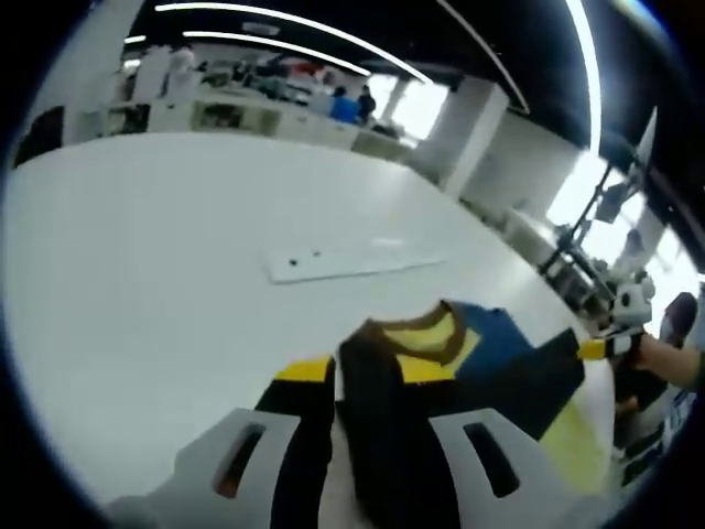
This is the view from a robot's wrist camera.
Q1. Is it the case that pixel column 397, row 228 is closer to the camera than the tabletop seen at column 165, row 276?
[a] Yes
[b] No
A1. [b]

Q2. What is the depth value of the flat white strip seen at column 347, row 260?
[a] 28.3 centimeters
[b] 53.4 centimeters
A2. [a]

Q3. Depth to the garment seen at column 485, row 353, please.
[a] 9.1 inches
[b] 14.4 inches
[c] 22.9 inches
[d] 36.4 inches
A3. [a]

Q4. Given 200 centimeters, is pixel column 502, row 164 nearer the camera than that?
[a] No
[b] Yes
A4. [a]

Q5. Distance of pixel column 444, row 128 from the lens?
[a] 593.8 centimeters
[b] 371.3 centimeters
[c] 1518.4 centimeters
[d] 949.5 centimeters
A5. [b]

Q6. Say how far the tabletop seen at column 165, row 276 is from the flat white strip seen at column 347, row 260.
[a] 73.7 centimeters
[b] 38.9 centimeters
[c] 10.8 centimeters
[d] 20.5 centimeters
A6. [d]

